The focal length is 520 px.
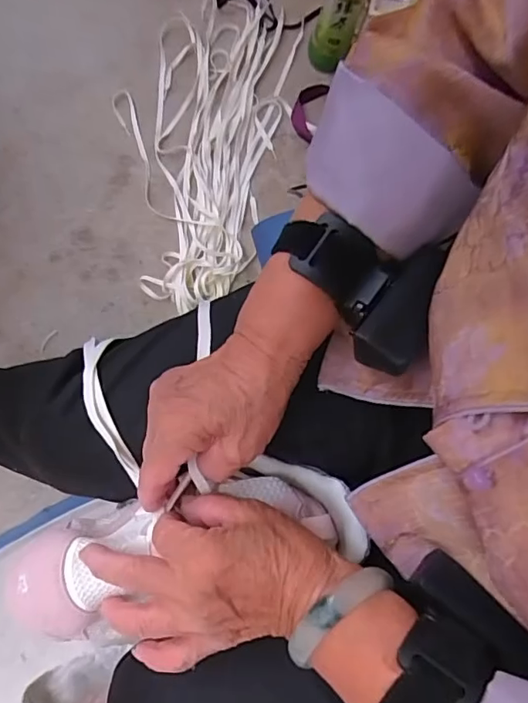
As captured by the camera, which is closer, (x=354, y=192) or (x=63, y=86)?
(x=354, y=192)

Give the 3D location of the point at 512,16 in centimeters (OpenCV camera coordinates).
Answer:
(10.5, -14.4, 24.4)

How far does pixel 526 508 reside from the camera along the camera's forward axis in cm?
20.5

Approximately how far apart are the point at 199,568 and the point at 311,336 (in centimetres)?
13.6

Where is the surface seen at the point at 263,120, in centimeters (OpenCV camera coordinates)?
(-0.5, -37.6, 88.0)

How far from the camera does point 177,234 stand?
0.795 meters

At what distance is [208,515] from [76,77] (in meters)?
0.850

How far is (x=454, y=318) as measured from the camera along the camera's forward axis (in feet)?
0.857

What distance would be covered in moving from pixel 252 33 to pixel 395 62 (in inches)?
30.99

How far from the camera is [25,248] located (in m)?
0.768

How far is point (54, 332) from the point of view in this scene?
73.6 centimetres

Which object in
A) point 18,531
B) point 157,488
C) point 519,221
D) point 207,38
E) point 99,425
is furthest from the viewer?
point 207,38

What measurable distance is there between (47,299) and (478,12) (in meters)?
0.645

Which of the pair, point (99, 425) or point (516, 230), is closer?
point (516, 230)

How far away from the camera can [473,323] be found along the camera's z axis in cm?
25.1

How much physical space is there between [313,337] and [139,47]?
0.832m

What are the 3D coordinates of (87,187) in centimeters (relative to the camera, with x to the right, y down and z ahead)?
(-28.3, -26.0, 81.9)

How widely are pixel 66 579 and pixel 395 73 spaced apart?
330 millimetres

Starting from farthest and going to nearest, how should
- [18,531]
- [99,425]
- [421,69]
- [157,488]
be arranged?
[18,531]
[99,425]
[157,488]
[421,69]

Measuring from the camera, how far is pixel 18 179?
80.5 centimetres

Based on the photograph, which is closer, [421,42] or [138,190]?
[421,42]

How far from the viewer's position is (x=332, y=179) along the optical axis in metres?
0.288

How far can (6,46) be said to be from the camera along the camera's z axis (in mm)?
962
